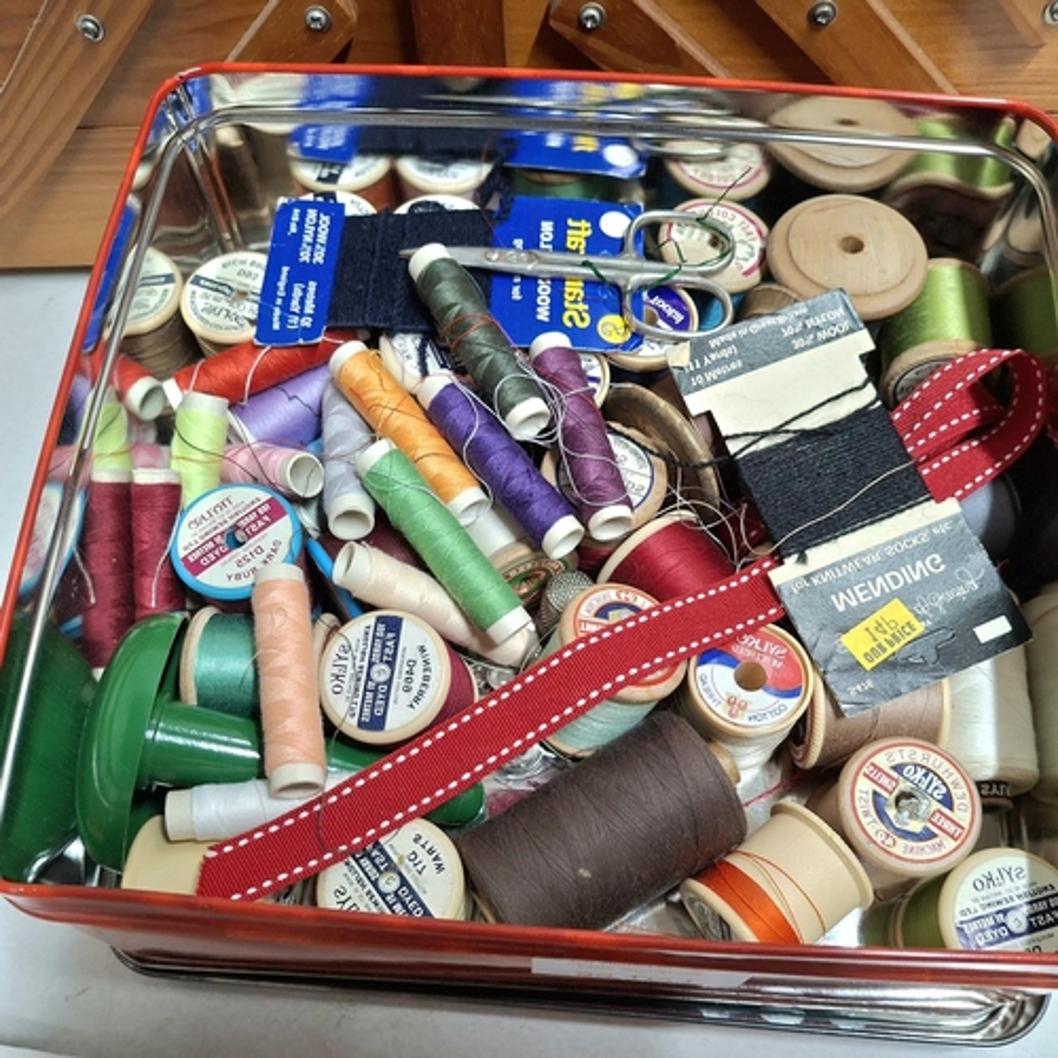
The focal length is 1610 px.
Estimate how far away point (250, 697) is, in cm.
34.7
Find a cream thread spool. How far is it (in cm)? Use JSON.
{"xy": [288, 684], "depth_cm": 33.7}
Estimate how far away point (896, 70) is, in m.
0.441
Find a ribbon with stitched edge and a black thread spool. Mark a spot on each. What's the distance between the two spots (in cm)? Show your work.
Ribbon with stitched edge: pixel (616, 650), depth ≈ 34.2 cm
Black thread spool: pixel (608, 832), depth ≈ 33.5 cm
Offset in the image plane ≈ 3.7 cm
Depth offset = 34.2 - 33.5 = 0.7 cm
Distance = √(offset in the image plane² + depth offset²) = √(3.7² + 0.7²) = 3.8 cm
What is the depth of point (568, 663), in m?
0.342
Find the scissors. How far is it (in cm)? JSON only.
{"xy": [621, 269], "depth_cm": 39.6}
